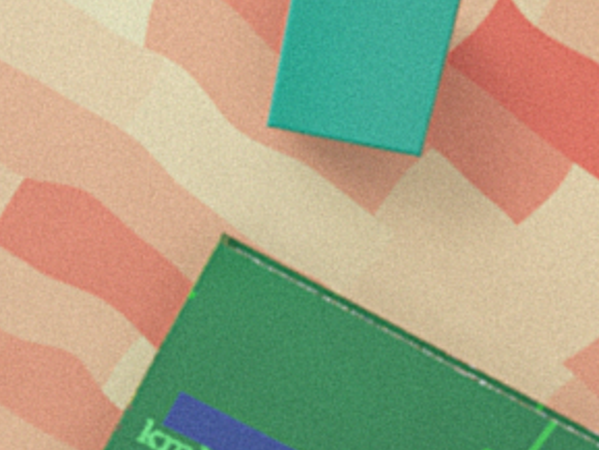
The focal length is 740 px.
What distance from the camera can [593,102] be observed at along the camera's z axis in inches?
6.55

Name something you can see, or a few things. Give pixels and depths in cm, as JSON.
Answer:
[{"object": "block", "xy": [361, 59], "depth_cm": 13.5}]

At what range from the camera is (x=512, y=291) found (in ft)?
0.579

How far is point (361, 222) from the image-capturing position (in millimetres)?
172

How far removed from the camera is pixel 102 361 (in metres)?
0.179

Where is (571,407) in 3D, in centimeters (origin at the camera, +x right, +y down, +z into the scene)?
(6.5, 4.4, 18.4)

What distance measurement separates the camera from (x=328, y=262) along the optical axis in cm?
17.4

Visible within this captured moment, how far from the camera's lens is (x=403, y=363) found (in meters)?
0.170

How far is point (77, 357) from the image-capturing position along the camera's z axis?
0.179 metres

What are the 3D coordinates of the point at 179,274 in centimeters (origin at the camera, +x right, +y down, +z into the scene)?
(-2.8, 1.2, 17.4)

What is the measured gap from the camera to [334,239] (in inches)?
6.80
